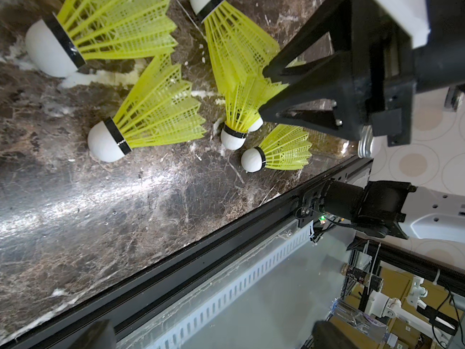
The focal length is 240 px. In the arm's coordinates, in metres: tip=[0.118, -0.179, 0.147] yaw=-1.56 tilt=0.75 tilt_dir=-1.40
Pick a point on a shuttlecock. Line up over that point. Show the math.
Shuttlecock: pixel (112, 23)
Spot straight below the gripper: (93, 214)
Offset right in the picture: about 0.015 m
Offset up in the picture: about 0.118 m
Picture right, in the arm's axes = (cos(yaw), sin(yaw)) = (cos(-1.56), sin(-1.56)) = (0.011, -1.000)
Picture up, in the arm's axes = (-sin(yaw), cos(yaw)) = (1.000, 0.011)
Move = offset right * picture right + offset up * picture up = 0.015 * (0.011, -1.000) + 0.118 * (1.000, 0.011) = (0.118, -0.014) m
Target = tip + move = (0.118, -0.179) + (0.118, -0.014) = (0.236, -0.193) m
Distance to move = sqrt(0.118^2 + (-0.014)^2) = 0.119 m
Lined up before the move (within 0.02 m)? 0.119 >= 0.02, so no
